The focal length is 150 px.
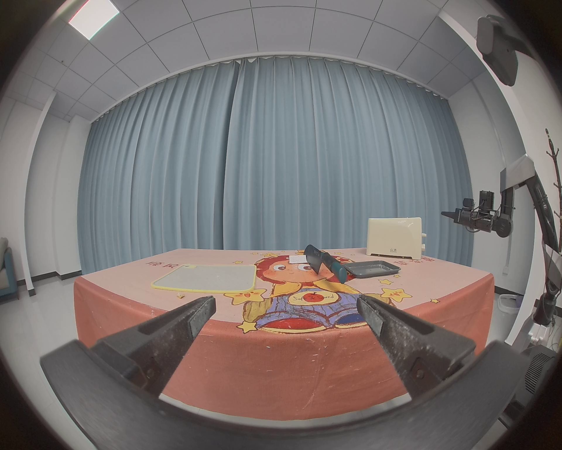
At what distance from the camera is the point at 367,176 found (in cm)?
126.3

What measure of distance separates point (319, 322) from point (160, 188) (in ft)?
5.58

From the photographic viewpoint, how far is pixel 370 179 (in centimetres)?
126.4

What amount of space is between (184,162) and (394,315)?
1.65 meters

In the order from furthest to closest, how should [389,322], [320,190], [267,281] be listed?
1. [320,190]
2. [267,281]
3. [389,322]

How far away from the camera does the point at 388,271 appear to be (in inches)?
14.22

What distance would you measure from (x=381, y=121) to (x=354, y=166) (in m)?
0.68

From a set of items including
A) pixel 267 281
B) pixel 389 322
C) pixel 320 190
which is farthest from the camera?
pixel 320 190

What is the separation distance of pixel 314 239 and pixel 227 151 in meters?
1.05

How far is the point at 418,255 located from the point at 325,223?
818mm

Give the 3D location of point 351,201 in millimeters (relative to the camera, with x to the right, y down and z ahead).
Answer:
(623, -193, 1262)

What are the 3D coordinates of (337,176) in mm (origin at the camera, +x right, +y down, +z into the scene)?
(487, -406, 1251)

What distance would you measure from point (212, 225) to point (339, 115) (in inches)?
61.65

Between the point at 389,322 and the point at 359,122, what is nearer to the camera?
the point at 389,322

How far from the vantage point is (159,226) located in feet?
4.17

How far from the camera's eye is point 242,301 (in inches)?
10.36

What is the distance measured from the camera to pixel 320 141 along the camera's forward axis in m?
1.24

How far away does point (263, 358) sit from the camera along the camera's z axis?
0.563ft

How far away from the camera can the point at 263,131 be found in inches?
49.39

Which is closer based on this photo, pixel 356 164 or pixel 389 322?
pixel 389 322

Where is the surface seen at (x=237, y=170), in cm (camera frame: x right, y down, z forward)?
(-37.3, -46.1, 125.8)

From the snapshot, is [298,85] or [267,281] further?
[298,85]

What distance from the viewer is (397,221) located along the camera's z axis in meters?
0.51
